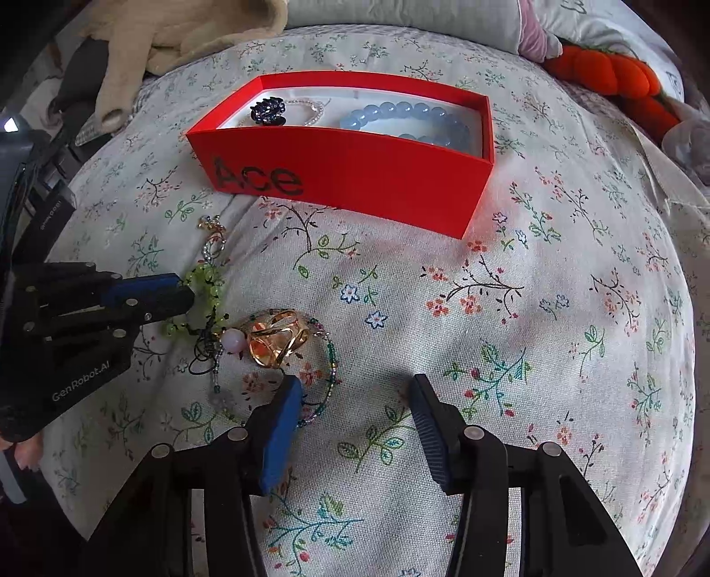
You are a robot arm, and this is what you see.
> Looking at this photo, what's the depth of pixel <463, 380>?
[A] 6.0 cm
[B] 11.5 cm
[B] 11.5 cm
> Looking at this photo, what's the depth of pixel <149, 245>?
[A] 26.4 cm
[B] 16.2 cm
[B] 16.2 cm
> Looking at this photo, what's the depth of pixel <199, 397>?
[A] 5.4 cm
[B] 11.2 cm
[B] 11.2 cm
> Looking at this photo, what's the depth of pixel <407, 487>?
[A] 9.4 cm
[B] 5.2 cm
[A] 9.4 cm
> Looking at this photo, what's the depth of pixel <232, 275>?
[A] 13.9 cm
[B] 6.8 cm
[A] 13.9 cm
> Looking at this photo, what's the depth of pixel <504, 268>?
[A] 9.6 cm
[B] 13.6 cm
[B] 13.6 cm
